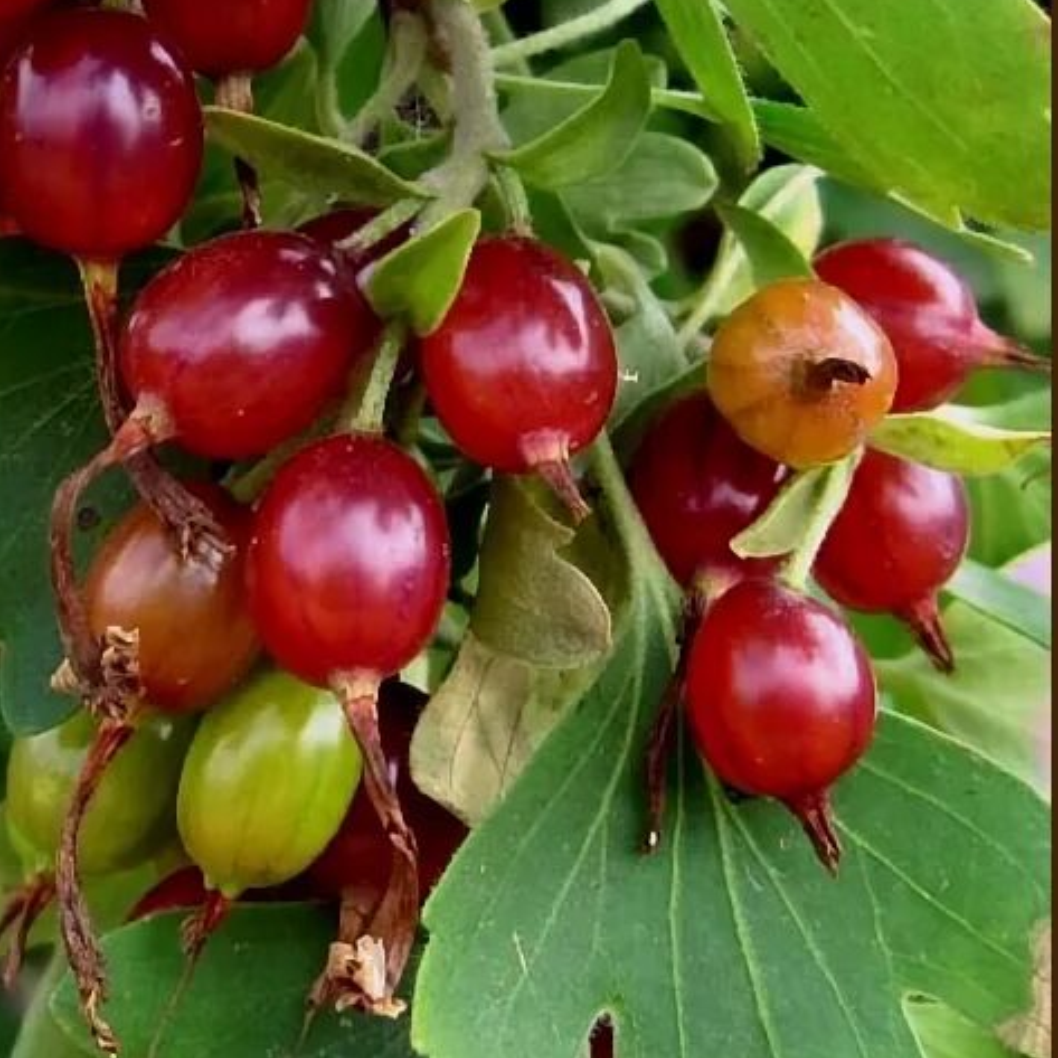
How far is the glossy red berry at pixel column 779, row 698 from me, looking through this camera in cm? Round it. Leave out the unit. 15
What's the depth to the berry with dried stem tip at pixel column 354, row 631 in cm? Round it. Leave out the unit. 15
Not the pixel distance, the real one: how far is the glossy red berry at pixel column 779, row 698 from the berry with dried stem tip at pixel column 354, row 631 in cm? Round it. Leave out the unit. 2
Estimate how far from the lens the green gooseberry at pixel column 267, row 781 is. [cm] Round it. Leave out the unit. 15
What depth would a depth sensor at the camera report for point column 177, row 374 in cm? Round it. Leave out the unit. 15
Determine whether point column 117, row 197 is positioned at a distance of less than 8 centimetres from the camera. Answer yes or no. No
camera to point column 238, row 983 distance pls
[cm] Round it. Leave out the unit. 16
